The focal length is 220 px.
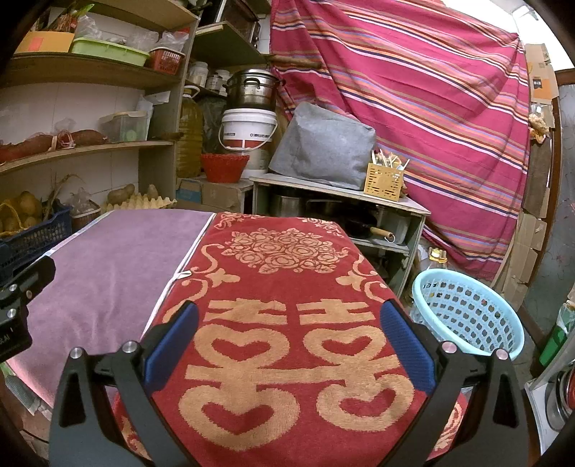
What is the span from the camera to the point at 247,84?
91.1cm

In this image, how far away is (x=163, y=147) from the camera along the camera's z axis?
82.1 cm

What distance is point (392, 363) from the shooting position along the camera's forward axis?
0.189m

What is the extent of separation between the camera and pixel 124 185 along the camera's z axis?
2.721ft

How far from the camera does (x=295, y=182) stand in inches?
35.21

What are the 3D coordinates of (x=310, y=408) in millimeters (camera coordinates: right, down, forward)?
(18, 146, 144)

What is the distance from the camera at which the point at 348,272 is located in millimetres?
370

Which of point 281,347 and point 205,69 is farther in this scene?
point 205,69

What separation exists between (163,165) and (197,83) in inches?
19.54

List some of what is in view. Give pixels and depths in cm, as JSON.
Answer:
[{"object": "red towel", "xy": [287, 359], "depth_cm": 19.5}, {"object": "striped cloth", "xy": [413, 107], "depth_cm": 93.5}]

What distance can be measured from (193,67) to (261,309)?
1.329 meters

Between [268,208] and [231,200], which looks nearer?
[231,200]

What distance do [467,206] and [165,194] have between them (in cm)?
164.3

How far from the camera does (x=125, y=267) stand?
294 mm

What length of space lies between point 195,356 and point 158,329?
0.137 metres

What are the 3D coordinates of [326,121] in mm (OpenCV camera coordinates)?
(166, -505, 877)

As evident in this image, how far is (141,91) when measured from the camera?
2.338ft

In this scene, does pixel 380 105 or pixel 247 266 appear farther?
pixel 380 105
